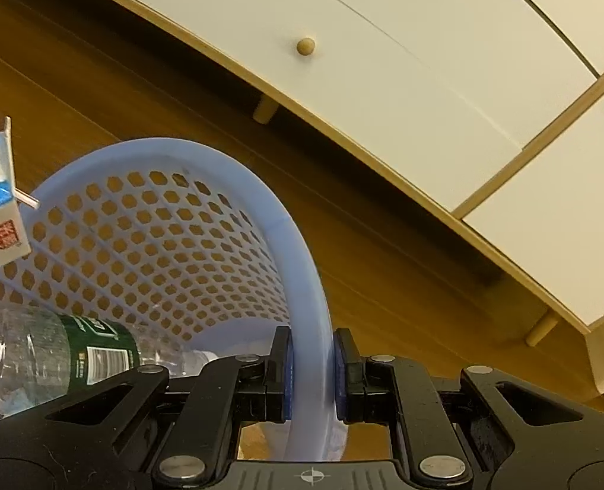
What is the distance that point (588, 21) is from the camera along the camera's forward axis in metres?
0.387

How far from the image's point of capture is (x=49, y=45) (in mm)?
531

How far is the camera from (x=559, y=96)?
18.19 inches

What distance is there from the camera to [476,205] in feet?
1.962

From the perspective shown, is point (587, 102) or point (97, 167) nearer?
point (97, 167)

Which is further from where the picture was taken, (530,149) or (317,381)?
(530,149)

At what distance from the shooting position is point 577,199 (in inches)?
21.64

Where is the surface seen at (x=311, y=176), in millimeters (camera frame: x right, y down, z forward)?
(15, -108, 698)

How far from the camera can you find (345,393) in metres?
0.095

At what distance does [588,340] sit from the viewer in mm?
952

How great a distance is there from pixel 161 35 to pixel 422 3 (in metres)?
0.477

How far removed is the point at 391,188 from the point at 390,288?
0.238 m

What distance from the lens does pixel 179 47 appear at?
70.4 centimetres

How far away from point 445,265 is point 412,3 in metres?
0.478

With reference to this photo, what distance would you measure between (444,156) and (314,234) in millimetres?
209

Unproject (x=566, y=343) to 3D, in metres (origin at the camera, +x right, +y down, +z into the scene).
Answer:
(0.626, 0.238, 0.895)

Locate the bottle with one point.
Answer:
(34,348)

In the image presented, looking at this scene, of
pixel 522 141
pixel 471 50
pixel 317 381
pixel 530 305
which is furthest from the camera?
pixel 530 305
